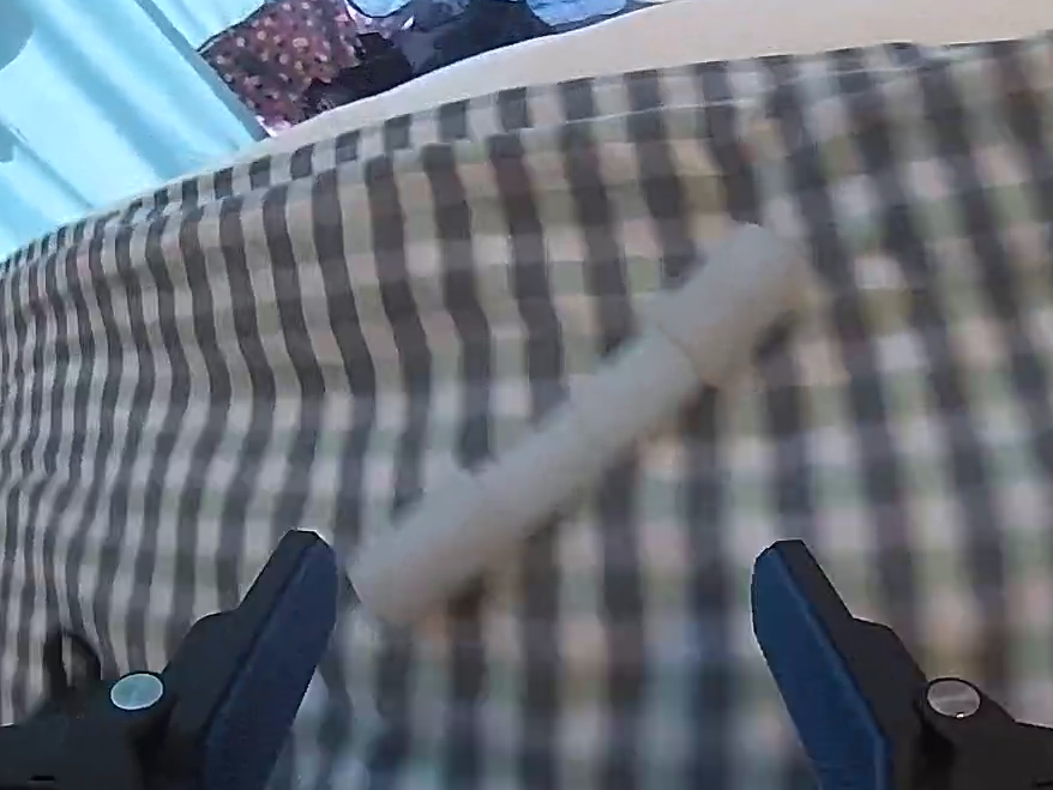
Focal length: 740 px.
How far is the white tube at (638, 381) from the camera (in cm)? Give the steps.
Real size ≈ 13.2 cm
Edge pixels: (364, 606), (799, 249)
Size in pixels = sqrt((799 - 364)^2 + (606 - 249)^2) = 563 px
Depth = focal length * real size / size in pixels = 740 * 13.2 / 563 = 17.3 cm
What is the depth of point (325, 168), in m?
0.221
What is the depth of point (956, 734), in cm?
6.1
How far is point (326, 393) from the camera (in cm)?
20.6
